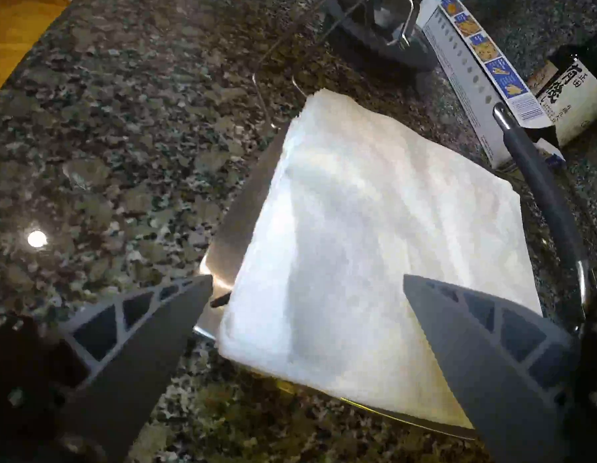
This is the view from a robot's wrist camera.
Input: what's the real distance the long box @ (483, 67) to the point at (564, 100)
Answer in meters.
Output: 0.102 m
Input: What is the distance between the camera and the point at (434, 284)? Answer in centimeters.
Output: 10.4 cm
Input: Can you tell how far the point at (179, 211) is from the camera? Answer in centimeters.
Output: 17.0 cm
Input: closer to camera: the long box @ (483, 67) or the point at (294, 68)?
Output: the point at (294, 68)
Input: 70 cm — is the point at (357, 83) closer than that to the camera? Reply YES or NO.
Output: YES
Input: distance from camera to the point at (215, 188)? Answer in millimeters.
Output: 185 mm
